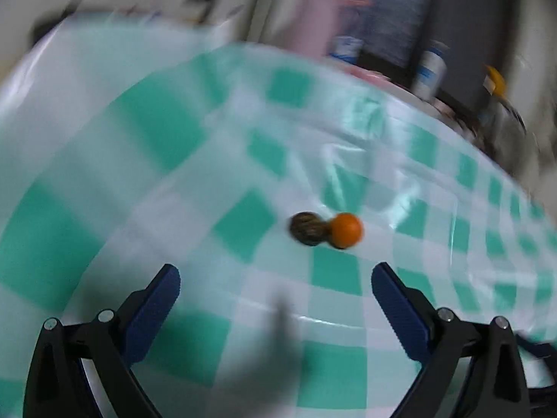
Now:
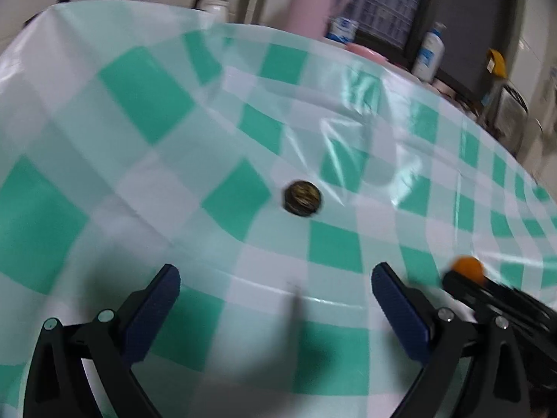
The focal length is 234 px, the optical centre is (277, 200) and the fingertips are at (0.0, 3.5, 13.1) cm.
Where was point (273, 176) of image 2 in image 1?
[277, 201]
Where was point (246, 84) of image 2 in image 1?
[255, 108]
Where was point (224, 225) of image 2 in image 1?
[232, 249]
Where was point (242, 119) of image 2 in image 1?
[250, 144]
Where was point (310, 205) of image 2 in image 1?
[313, 231]
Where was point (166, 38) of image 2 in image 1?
[179, 62]
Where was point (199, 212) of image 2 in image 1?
[210, 237]
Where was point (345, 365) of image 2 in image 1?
[344, 380]
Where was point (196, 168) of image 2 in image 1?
[210, 197]
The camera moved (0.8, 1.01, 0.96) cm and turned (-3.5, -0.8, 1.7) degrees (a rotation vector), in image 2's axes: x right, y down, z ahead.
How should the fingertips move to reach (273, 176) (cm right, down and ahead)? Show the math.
Same point in image 1: (277, 201)
Lens distortion: too large to triangulate
Estimated depth ≈ 24.7 cm
Right of the camera = (x - centre x) · depth / focal length = (273 - 277) · 24.7 / 234 = -0.4 cm
Down from the camera = (y - centre y) · depth / focal length = (176 - 200) · 24.7 / 234 = -2.5 cm
Offset = (right, down, depth) - fingertips = (-0.4, -2.5, 24.7) - (0.0, 3.5, 13.1) = (-0.4, -6.0, 11.6) cm
Would the fingertips close on that exact spot? no
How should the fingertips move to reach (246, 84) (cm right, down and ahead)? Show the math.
Same point in image 1: (255, 108)
Lens distortion: too large to triangulate
Estimated depth ≈ 27.9 cm
Right of the camera ≈ -3.9 cm
Down from the camera ≈ -15.1 cm
Offset = (right, down, depth) - fingertips = (-3.9, -15.1, 27.9) - (0.0, 3.5, 13.1) = (-3.9, -18.6, 14.8) cm
Would the fingertips close on that exact spot? no
